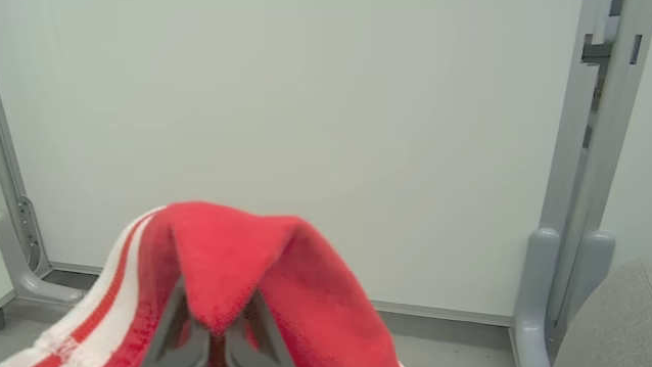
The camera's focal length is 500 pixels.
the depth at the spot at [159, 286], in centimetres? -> The spot at [159, 286] sits about 10.2 centimetres away.
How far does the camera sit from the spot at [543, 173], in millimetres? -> Estimated at 794 millimetres.
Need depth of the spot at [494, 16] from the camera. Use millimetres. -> About 738 millimetres from the camera.
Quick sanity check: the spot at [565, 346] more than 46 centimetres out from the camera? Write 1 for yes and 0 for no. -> 1
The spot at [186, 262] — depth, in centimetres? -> About 9.5 centimetres.
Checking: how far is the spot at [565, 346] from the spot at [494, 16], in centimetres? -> Roughly 41.5 centimetres in a straight line.
